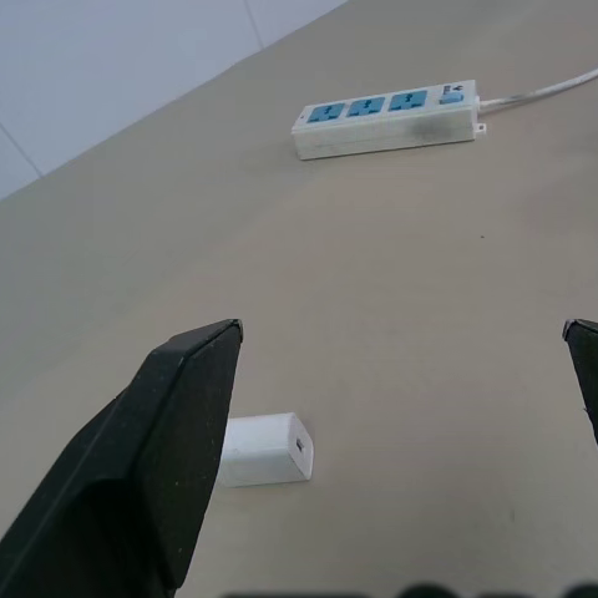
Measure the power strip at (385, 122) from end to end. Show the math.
True size ≈ 15.6 cm
Edges: (293, 135), (478, 109)
Apparent size = √((478 − 293)² + (135 − 109)²) = 187 px
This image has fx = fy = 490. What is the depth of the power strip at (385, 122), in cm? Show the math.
Depth = focal length × true size / apparent size = 490 × 15.6 / 187 = 40.9 cm
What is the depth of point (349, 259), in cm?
33.9
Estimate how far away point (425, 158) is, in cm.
40.3
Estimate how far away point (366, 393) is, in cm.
26.1
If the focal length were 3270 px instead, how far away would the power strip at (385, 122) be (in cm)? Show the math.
Depth = focal length × true size / apparent size = 3270 × 15.6 / 187 = 272.8 cm
